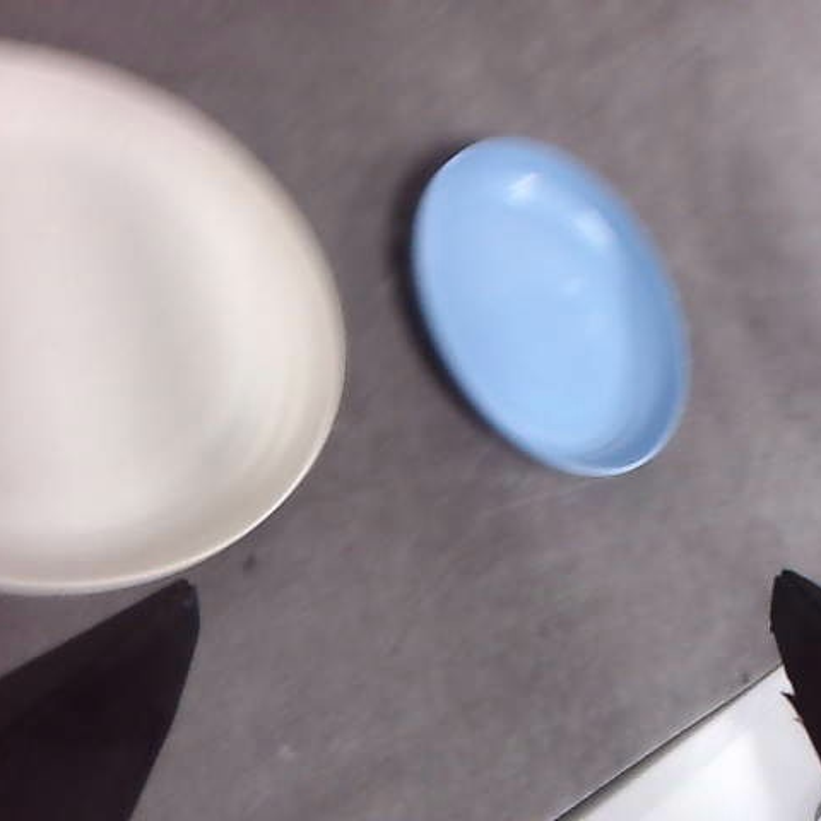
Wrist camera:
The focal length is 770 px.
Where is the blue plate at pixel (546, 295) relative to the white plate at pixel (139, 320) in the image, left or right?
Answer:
right
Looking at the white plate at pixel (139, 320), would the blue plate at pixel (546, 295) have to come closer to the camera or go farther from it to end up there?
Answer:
closer
